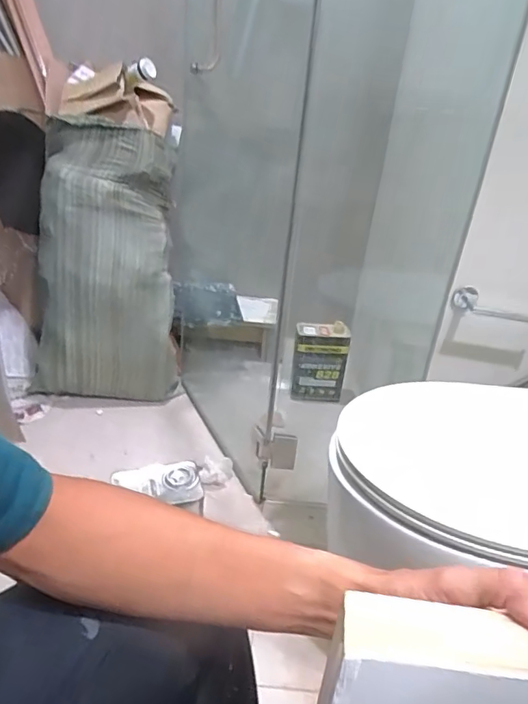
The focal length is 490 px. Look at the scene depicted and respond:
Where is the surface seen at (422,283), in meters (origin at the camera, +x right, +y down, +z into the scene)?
(0.441, -0.191, 1.355)

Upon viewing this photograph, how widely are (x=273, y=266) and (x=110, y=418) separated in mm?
861

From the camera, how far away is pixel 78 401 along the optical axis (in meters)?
1.573

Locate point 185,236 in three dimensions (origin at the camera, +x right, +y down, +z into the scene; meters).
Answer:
(-0.293, -0.432, 1.823)

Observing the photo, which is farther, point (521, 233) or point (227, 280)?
point (227, 280)

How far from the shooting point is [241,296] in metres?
1.993

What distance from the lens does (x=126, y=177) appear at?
1552mm

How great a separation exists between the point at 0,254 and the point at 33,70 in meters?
0.664

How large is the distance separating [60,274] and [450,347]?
3.678ft

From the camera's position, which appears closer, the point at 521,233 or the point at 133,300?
the point at 521,233

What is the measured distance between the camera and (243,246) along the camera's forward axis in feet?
6.221

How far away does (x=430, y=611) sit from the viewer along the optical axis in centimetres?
25.2

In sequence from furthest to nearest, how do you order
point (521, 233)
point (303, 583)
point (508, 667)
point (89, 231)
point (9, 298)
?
point (9, 298)
point (89, 231)
point (521, 233)
point (303, 583)
point (508, 667)

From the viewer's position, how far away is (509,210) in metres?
0.905

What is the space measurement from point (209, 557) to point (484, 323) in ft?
2.731

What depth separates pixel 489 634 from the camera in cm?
24.7

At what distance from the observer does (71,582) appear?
0.340 m

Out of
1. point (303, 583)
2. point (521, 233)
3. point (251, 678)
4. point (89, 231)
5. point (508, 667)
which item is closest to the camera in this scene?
point (508, 667)

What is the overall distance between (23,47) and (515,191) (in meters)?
1.775

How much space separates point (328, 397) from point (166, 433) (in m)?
0.534

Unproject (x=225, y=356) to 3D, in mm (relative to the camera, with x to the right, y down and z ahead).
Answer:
(-153, 17, 1920)

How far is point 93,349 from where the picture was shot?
1520 millimetres

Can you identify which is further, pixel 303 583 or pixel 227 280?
pixel 227 280
